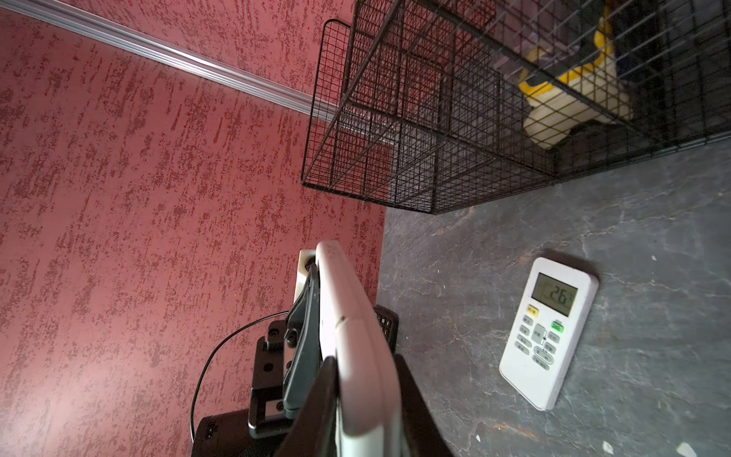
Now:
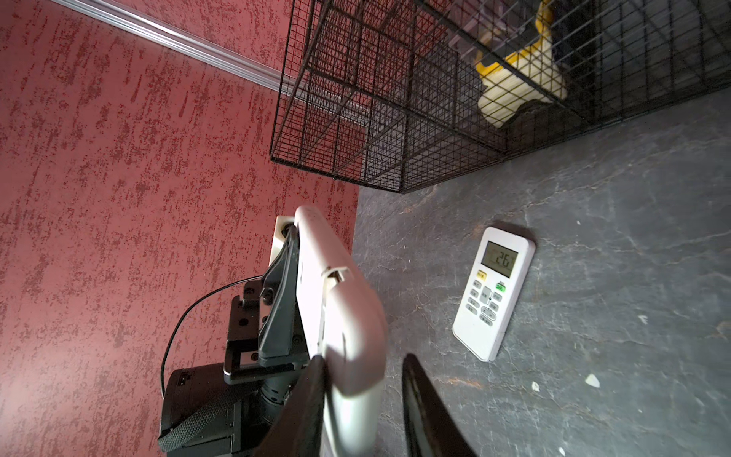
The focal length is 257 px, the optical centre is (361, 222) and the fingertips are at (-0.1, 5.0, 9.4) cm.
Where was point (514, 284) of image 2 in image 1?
[574, 324]
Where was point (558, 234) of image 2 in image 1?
[628, 269]
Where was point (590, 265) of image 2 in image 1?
[673, 309]
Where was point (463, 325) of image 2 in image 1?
[512, 365]
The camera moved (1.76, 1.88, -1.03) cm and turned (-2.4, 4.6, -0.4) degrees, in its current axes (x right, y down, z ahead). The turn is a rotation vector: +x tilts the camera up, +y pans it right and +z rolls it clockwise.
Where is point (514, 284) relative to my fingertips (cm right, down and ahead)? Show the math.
Same point in image 1: (574, 324)
Lens distortion: small
Without the rotation = (574, 324) rotated by (2.4, -4.6, 0.4) degrees = (538, 307)
Shift in x = 538 - 514 = 24 px
Pixels from centre = 538 - 361 = 177 px
Depth = (focal length * move right - pixels from centre * move ahead) / shift = (257 * 1.76 - 177 * (-1.03)) / 24 = (452.32 - (-182.31)) / 24 = 634.63 / 24 = 26.4 cm
Right of the camera ≈ 15.7 cm
Down from the camera ≈ 6.0 cm
Offset = (right, down, depth) - fingertips = (15.7, 6.0, 26.4) - (-0.1, 5.0, 9.4) = (15.8, 1.0, 17.0) cm
Between the fingers? no
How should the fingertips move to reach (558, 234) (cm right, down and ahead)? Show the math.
Same point in image 1: (628, 269)
Lens distortion: small
Without the rotation = (628, 269) rotated by (2.4, -4.6, 0.4) degrees = (587, 257)
Shift in x = 587 - 558 = 29 px
Pixels from centre = 587 - 361 = 226 px
Depth = (focal length * move right - pixels from centre * move ahead) / shift = (257 * 1.76 - 226 * (-1.03)) / 29 = (452.32 - (-232.78)) / 29 = 685.1 / 29 = 23.6 cm
Right of the camera = (x - centre x) * depth / focal length = (558 - 361) * 23.6 / 257 = 18.1 cm
Down from the camera = (y - centre y) * depth / focal length = (234 - 222) * 23.6 / 257 = 1.1 cm
Offset = (right, down, depth) - fingertips = (18.1, 1.1, 23.6) - (-0.1, 5.0, 9.4) = (18.2, -3.9, 14.2) cm
Between the fingers? no
